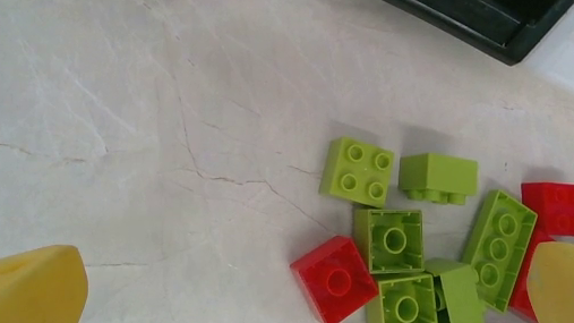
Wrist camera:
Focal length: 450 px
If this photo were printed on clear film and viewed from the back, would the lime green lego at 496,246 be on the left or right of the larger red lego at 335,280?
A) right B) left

B)

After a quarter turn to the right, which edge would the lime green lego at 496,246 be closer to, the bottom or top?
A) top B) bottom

B)

